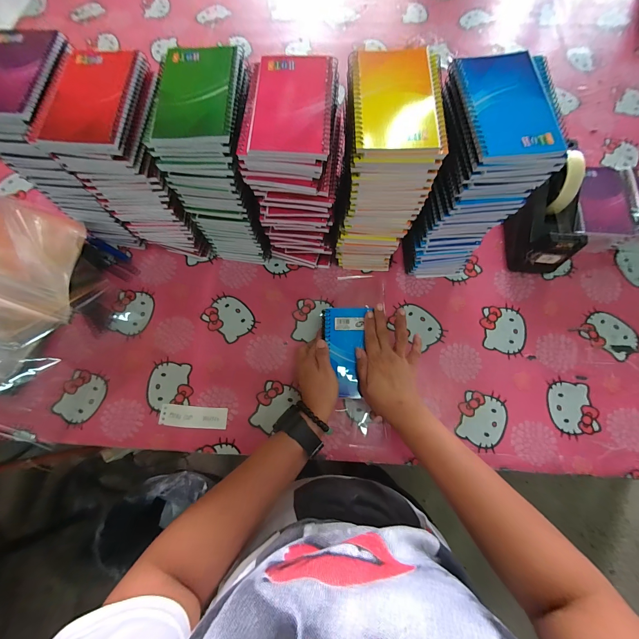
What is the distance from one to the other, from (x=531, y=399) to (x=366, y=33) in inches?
34.12

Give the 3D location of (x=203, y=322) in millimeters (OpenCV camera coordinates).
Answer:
(-201, 6, 492)

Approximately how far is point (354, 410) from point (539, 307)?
1.196 ft

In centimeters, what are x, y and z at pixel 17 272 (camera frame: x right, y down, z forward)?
(-54.2, -8.4, 50.9)

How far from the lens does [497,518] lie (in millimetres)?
281

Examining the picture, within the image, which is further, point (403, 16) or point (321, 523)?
point (403, 16)

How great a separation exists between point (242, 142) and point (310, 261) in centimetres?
22.5

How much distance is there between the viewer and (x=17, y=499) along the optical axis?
1076 mm

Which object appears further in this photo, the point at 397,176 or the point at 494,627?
the point at 397,176

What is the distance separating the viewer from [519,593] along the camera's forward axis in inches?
10.37

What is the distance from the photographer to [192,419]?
456 millimetres

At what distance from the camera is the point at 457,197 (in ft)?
1.091

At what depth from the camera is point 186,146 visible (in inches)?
11.76

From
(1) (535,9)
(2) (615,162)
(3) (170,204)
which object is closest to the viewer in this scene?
(3) (170,204)

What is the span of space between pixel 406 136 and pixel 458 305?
308 millimetres

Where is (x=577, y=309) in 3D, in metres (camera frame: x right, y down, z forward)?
(0.443, -0.017, 0.487)

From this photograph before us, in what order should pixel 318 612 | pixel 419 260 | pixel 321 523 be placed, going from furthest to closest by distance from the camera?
1. pixel 419 260
2. pixel 321 523
3. pixel 318 612

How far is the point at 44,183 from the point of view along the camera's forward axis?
0.403 meters

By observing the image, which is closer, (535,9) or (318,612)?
(318,612)

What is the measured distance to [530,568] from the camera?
258mm

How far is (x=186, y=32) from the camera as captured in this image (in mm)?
683

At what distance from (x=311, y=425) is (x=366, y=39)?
85.8 centimetres

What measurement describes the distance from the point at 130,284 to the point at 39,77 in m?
0.284
